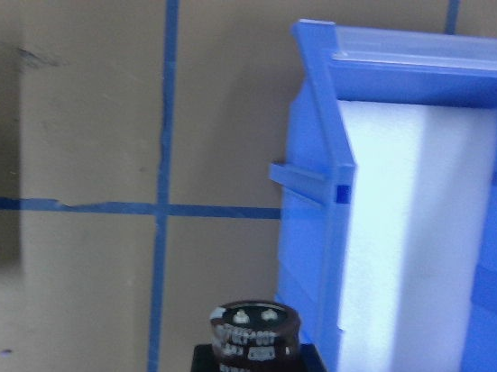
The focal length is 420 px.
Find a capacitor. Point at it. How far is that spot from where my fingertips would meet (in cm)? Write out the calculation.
Where the fingertips would meet: at (254, 370), depth ≈ 16.0 cm
Capacitor: at (255, 332), depth ≈ 13.5 cm
Ahead = object depth − fingertip depth = 13.5 − 16.0 = -2.5 cm
Right of the fingertips ≈ -0.1 cm
Down from the fingertips ≈ -2.1 cm
Total distance = √(ahead² + right² + down²) = √((-2.5)² + (-0.1)² + (-2.1)²) = 3.3 cm
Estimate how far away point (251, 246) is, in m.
0.37
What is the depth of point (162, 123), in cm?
33.6
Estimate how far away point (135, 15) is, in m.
0.32
